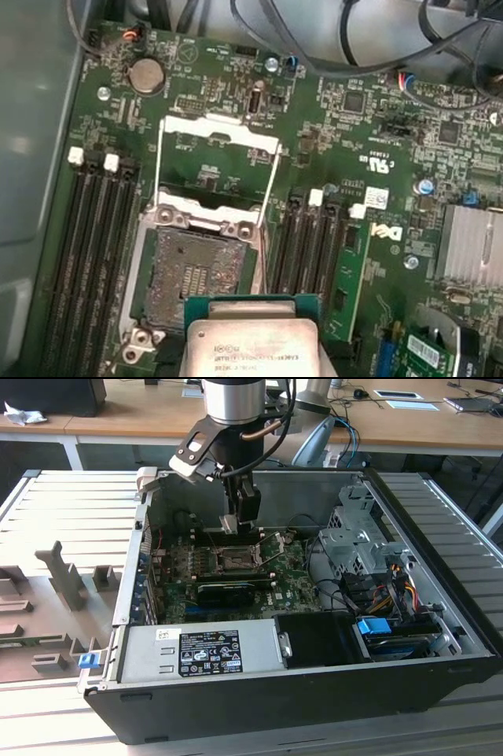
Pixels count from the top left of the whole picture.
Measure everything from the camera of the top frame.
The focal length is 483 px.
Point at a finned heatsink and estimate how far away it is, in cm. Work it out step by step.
Position in the image: (484, 246)
Endpoints: (477, 286), (490, 211)
Size in pixels = √((490 - 477)² + (286 - 211)²) = 76 px
True size ≈ 4.2 cm
Depth = focal length · true size / size in pixels = 483 · 4.2 / 76 = 26.7 cm
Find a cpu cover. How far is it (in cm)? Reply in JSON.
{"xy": [220, 128], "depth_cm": 28.2}
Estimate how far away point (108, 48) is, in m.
0.27
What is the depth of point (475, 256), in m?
0.27
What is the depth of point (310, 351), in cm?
15.0
